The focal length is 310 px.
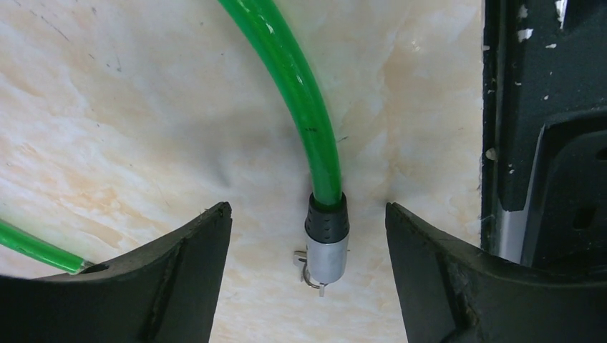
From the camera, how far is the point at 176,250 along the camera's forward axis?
9.0 cm

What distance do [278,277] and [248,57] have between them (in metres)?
0.167

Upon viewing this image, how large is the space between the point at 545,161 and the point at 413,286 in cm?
6.8

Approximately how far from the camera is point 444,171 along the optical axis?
13.1 centimetres

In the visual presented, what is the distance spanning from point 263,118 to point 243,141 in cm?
1.7

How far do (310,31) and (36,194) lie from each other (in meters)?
0.210

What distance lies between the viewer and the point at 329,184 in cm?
13.2

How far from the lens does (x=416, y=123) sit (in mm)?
117

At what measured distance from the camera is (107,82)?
4.93 inches

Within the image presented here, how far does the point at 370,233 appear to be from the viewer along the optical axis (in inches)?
6.71

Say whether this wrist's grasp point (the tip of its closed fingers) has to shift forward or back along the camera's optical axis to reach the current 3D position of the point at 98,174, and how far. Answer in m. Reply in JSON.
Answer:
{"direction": "forward", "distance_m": 0.021}

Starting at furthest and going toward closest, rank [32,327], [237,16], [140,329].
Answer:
1. [237,16]
2. [140,329]
3. [32,327]

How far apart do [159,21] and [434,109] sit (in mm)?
100

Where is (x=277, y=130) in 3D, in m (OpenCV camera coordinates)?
(-0.013, -0.017, 0.130)

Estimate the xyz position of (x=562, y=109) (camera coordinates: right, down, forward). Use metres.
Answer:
(0.084, -0.020, 0.101)

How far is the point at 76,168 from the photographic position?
0.558ft

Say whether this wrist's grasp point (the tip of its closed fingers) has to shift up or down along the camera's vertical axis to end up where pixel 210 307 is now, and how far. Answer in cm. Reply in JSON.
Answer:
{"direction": "down", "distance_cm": 3.3}

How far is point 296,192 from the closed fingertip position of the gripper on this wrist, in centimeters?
1.2

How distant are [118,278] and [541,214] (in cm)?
15.3

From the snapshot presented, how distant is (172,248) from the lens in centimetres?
9.1

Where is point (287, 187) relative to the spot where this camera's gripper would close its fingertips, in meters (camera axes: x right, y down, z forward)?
(-0.011, -0.011, 0.005)

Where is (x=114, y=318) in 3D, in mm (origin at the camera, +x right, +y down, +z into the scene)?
(-39, 29, 61)

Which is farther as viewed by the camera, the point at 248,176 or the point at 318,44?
the point at 248,176

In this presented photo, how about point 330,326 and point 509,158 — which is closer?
point 509,158

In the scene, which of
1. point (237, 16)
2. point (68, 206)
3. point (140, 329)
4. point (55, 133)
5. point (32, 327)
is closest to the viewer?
point (32, 327)

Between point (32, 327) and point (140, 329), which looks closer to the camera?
point (32, 327)

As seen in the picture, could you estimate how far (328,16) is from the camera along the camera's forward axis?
3.73 inches
